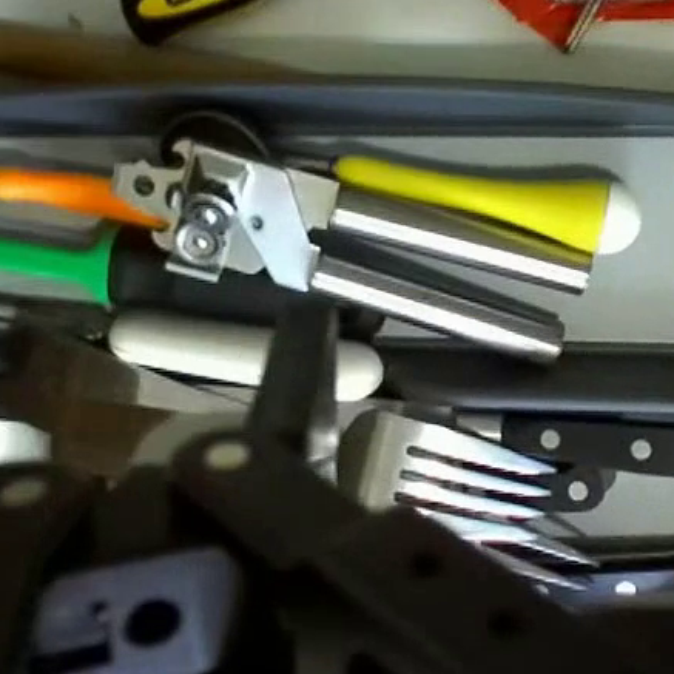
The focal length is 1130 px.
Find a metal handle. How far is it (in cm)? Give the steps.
Pixel: (518, 335)
Edge pixels: (311, 274), (562, 346)
Size in pixels = √((562 − 311)² + (346 − 274)²) = 261 px
True size ≈ 9.7 cm
Depth = focal length × true size / size in pixels = 1130 × 9.7 / 261 = 42.0 cm
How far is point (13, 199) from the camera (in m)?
0.47
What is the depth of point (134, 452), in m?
0.46
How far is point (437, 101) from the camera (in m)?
0.41
